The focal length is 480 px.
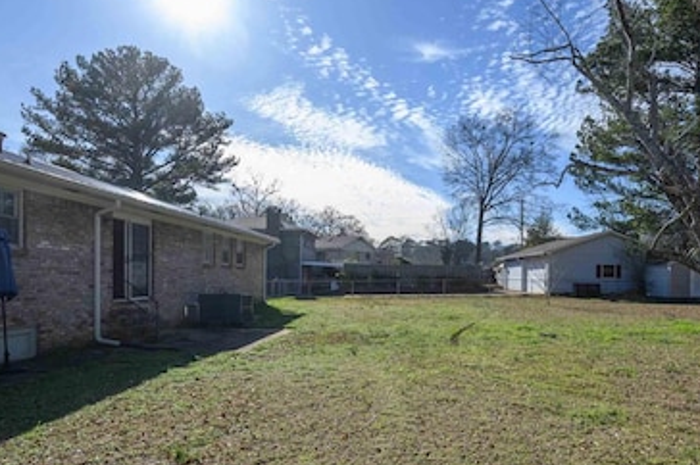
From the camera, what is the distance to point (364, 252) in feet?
163

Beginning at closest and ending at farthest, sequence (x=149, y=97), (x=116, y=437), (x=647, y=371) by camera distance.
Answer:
1. (x=116, y=437)
2. (x=647, y=371)
3. (x=149, y=97)

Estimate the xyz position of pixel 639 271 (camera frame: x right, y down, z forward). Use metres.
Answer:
(17.45, 2.38, 26.59)

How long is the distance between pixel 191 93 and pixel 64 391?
24384 mm

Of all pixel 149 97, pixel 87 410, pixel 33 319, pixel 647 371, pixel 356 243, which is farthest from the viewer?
pixel 356 243

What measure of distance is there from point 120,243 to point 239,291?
6417 mm

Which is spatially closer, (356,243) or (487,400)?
(487,400)

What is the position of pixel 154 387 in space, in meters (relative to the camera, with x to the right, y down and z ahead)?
(-2.32, 1.94, 6.15)

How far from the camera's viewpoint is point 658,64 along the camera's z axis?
15596 mm

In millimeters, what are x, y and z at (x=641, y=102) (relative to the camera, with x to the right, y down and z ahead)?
(7998, -3496, 12586)

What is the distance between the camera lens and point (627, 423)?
167 inches

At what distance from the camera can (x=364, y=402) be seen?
5254 millimetres

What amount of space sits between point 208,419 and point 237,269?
1148cm

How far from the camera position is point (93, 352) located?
8241 mm

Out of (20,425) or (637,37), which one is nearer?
(20,425)

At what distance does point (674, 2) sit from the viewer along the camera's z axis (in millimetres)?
13079

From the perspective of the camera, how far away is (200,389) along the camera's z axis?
6.05 m

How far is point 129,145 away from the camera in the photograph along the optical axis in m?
27.4

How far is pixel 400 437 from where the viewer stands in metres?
4.14

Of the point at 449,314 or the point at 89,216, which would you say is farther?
the point at 449,314

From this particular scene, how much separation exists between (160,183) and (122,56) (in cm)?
629

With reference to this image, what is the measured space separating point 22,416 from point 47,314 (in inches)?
128

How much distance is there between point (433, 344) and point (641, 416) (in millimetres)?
4794
